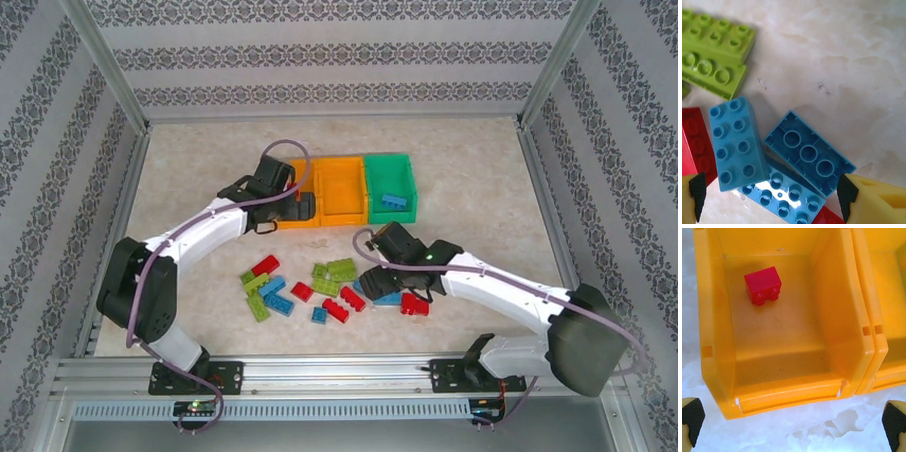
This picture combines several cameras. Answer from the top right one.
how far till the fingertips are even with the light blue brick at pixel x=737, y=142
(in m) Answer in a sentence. The remaining forward travel before the fingers are even with the light blue brick at pixel x=737, y=142 is 0.039 meters.
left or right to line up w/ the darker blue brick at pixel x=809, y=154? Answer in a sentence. From the hand's current position, the darker blue brick at pixel x=809, y=154 is to the right.
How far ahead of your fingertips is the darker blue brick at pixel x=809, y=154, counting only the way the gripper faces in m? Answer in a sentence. The fingertips would draw even with the darker blue brick at pixel x=809, y=154 after a forward move of 0.043 meters.
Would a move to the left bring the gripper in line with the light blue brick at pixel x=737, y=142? yes
